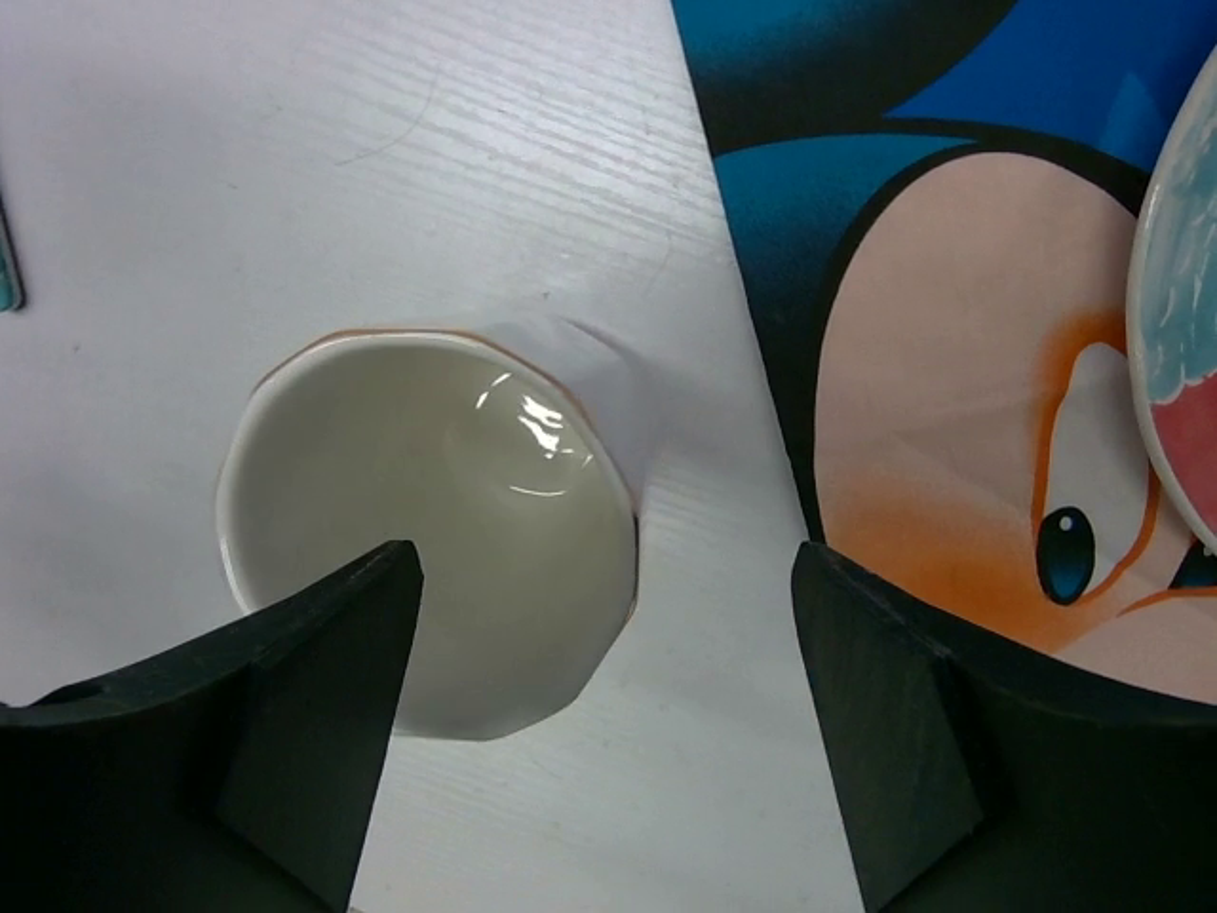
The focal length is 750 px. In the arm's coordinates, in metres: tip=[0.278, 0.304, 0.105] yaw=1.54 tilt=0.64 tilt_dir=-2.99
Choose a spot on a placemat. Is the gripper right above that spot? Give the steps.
Placemat: at (896, 229)
Going straight down, the gripper lands at: (648, 447)
Error right in the image ≈ 0.072 m
Error up in the image ≈ 0.067 m
Image right, in the arm's axes = (cos(yaw), sin(yaw)) = (cos(1.54), sin(1.54)) = (0.031, 1.000)
Image up, in the arm's axes = (-sin(yaw), cos(yaw)) = (-1.000, 0.031)
Move = error right × image right + error up × image up = 0.072 × (0.031, 1.000) + 0.067 × (-1.000, 0.031) = (-0.065, 0.074) m
Goal = tip + move = (0.278, 0.304) + (-0.065, 0.074) = (0.213, 0.378) m
Length of the move = √((-0.065)² + 0.074²) = 0.098 m
Lined up (within 0.02 m)? 0.098 ≥ 0.02, so no
